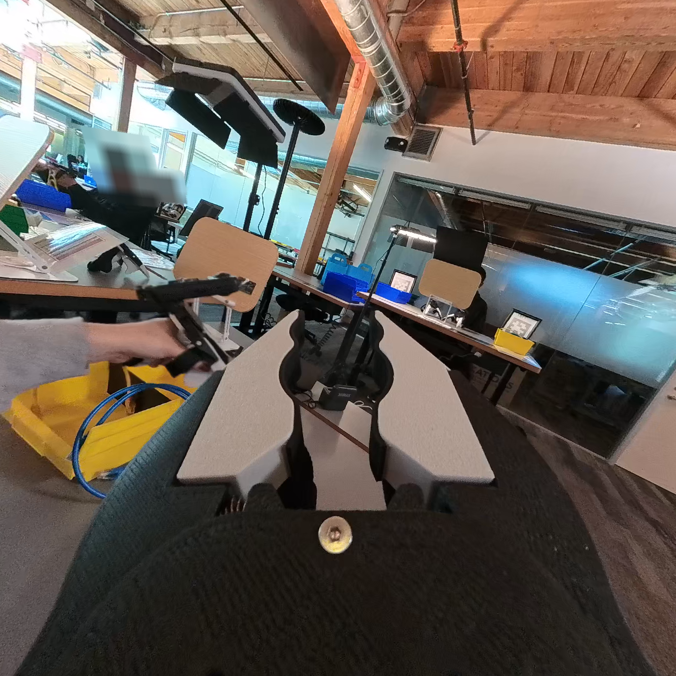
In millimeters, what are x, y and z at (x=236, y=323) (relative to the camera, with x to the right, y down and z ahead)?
(-1079, -151, 3012)

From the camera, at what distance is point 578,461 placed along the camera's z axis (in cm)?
287.4

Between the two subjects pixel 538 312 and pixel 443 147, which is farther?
pixel 443 147

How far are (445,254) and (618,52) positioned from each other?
2.697 metres

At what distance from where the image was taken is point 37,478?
37.9cm

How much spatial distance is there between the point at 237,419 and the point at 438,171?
4.524m

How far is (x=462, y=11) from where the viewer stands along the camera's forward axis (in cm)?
238.1

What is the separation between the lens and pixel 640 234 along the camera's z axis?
2943 mm

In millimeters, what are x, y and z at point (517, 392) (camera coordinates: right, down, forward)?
(2289, 693, 3612)

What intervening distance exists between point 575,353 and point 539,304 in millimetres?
674

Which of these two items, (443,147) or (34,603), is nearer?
(34,603)

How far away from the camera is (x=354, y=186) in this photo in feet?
14.810

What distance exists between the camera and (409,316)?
1861mm

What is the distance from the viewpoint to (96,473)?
1.307ft

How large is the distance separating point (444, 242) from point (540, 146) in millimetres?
2795

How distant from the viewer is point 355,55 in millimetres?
2748

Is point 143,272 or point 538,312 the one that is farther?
point 538,312
